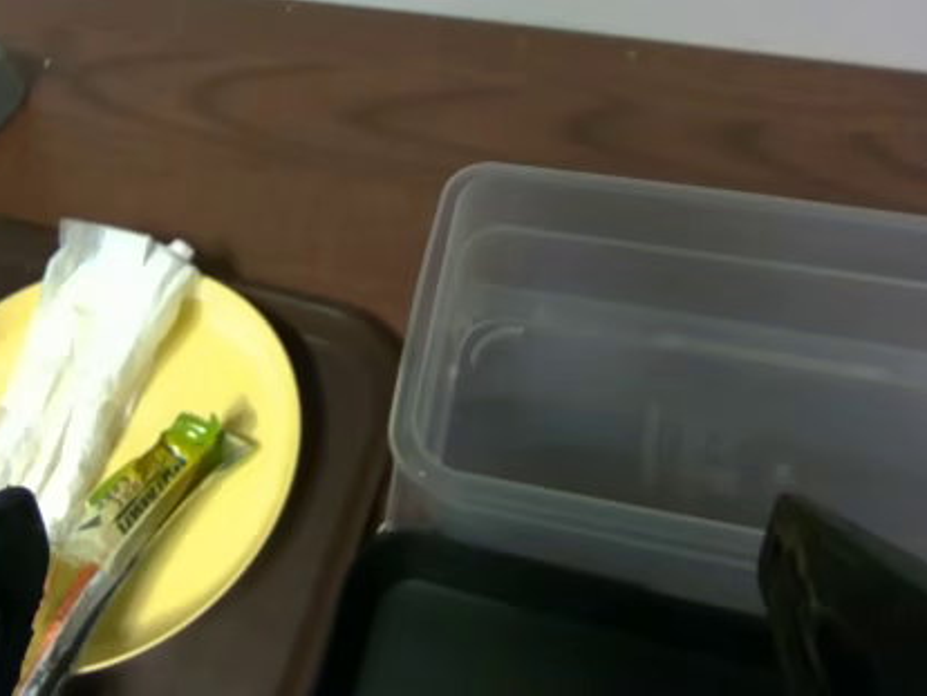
Is the yellow plate located at (225, 368) positioned to the left or right of the gripper in this frame? left
remaining TCP advance to the yellow plate located at (225, 368)? (in centimeters) Just the number. 23.0
